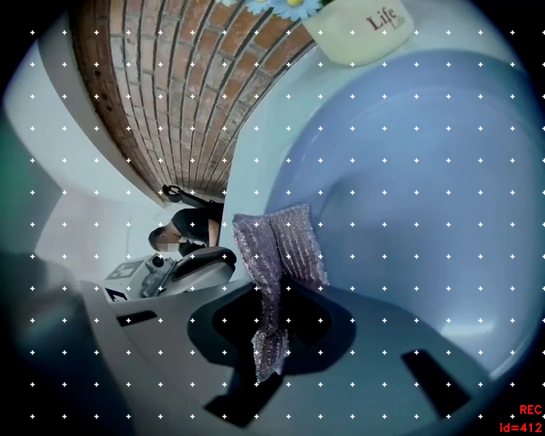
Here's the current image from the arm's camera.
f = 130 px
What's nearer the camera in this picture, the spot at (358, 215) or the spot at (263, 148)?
spot at (358, 215)
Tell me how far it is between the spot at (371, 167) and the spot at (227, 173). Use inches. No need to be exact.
37
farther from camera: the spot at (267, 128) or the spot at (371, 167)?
spot at (267, 128)
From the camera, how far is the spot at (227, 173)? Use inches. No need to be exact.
35
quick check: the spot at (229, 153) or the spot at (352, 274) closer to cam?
spot at (352, 274)
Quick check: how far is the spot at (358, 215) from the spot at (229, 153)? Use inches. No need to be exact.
28
